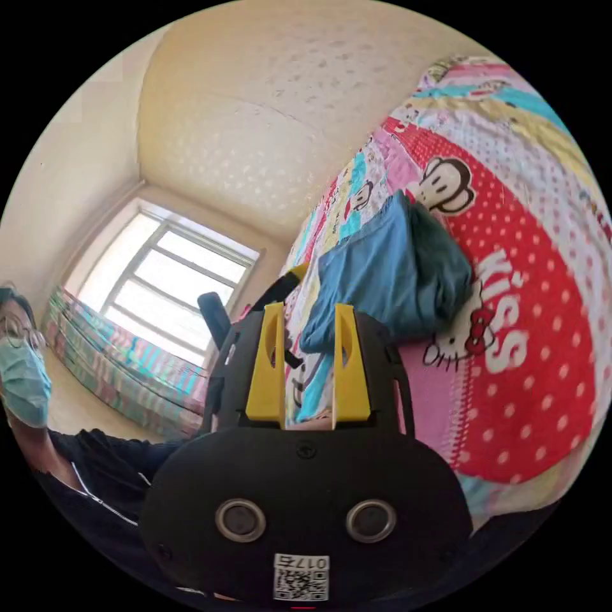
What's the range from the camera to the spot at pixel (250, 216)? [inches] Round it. 67 in
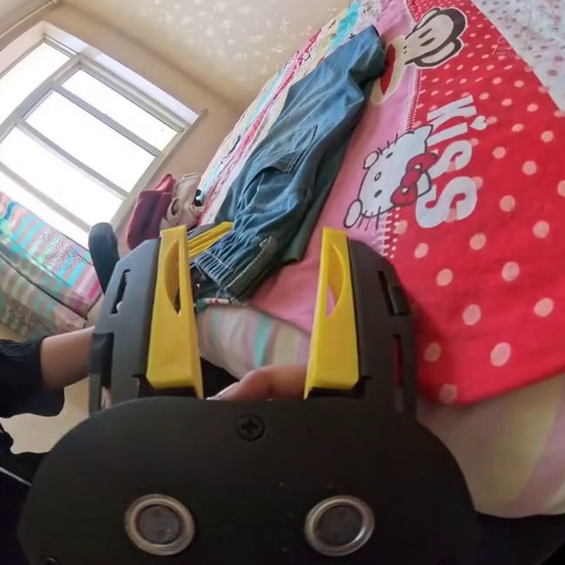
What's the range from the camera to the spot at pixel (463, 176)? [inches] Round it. 4 in
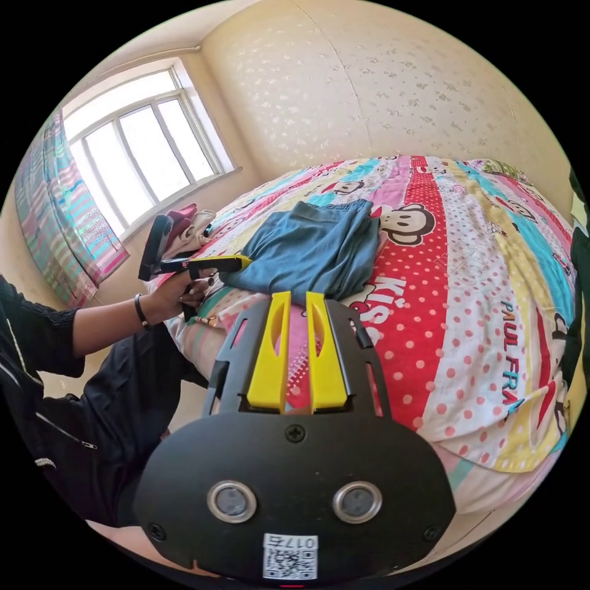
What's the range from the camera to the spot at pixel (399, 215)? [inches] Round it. 11 in
